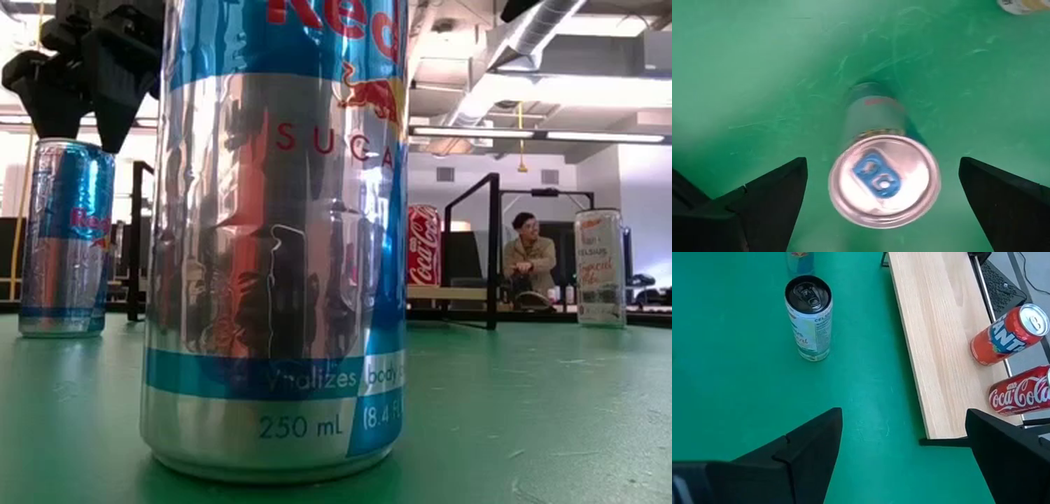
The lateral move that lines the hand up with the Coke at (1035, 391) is 20.6 cm to the right.
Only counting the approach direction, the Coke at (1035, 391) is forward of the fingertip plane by 19.9 cm.
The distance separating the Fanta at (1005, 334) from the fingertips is 31.2 cm.
